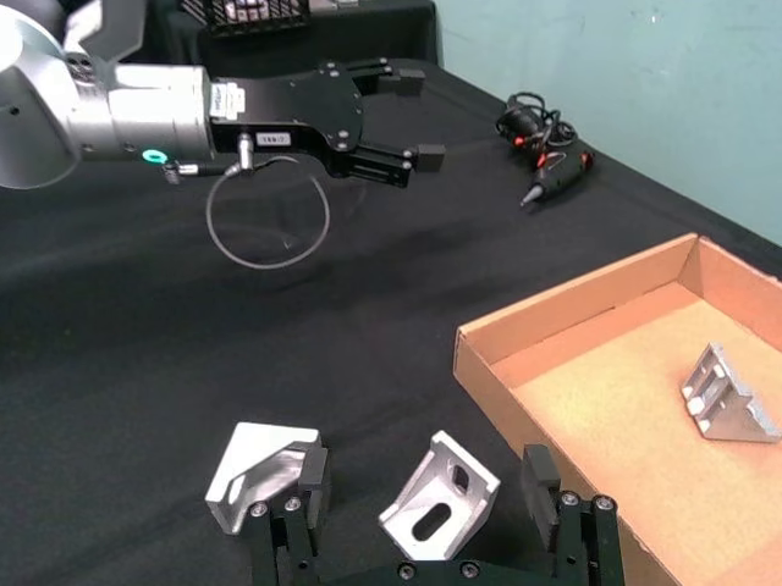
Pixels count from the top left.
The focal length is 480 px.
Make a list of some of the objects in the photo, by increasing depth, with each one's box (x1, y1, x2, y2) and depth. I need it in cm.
silver metal bracket: [205, 422, 321, 535]; 21.5 cm
silver metal bracket: [379, 431, 500, 560]; 22.8 cm
silver metal bracket: [682, 343, 782, 443]; 24.5 cm
brown cardboard box: [455, 234, 782, 586]; 29.5 cm
black electric screwdriver: [521, 149, 594, 206]; 43.9 cm

